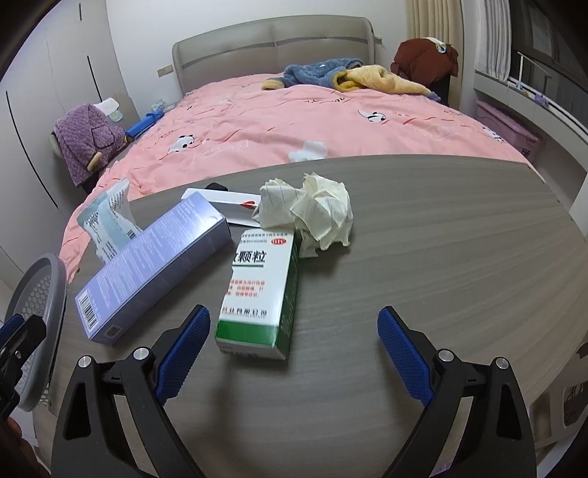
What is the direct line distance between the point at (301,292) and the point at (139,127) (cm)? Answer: 176.8
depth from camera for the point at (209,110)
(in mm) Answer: 816
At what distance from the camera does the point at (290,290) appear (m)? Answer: 0.135
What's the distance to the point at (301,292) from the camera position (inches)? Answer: 6.0
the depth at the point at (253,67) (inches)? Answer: 59.9
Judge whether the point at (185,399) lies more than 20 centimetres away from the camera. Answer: no
